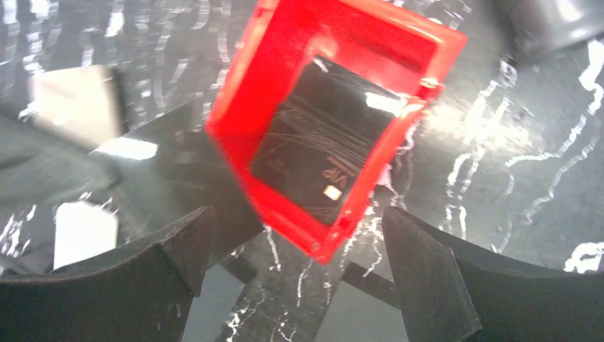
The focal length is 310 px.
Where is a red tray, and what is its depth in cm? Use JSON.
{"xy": [292, 26], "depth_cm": 22.2}
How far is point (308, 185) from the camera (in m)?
0.262
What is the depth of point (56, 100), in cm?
36.1
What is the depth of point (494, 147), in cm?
22.9
